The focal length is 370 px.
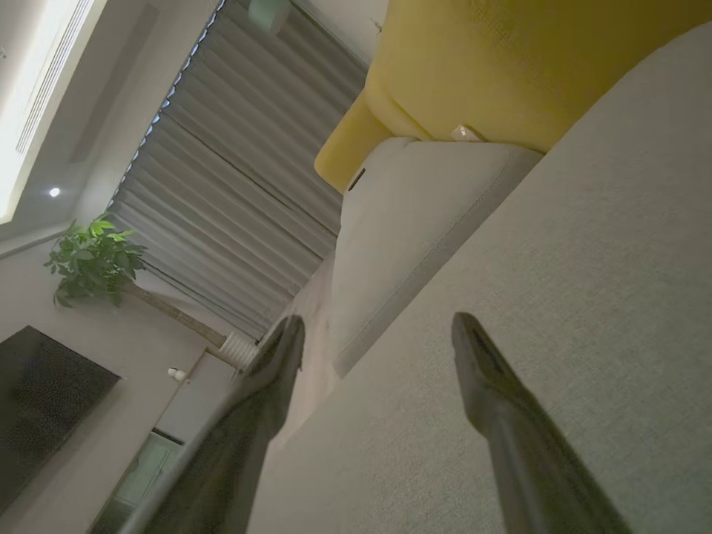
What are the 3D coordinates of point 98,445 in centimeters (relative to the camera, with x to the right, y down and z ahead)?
(-169.1, 116.8, 233.6)

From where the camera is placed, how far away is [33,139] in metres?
2.849

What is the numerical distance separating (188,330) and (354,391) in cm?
376.9

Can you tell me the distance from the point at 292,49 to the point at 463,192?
136.89 inches

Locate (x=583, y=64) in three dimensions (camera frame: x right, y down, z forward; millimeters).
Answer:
(302, -270, 485)

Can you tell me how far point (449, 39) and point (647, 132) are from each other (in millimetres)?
387

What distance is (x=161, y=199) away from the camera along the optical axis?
390.5 centimetres

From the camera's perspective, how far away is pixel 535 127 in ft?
1.951

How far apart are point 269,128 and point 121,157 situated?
149.5cm

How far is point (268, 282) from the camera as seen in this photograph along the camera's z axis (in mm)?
4194

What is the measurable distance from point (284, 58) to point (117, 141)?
5.921ft

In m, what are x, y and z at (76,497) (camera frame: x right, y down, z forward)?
(-1.626, 1.332, 2.022)

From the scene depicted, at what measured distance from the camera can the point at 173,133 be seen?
3.717 metres

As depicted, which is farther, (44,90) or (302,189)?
(302,189)

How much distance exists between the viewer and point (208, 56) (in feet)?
11.557

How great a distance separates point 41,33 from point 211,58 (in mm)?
1276

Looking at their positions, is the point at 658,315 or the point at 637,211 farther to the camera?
the point at 637,211

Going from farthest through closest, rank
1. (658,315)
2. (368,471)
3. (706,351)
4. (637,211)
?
(368,471), (637,211), (658,315), (706,351)

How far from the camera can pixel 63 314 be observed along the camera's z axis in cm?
294.8

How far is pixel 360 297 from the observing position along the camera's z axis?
0.744m

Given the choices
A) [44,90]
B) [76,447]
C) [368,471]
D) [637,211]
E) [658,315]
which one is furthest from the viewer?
[44,90]

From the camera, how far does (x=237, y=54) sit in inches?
138.39

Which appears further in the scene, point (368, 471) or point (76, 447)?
point (76, 447)
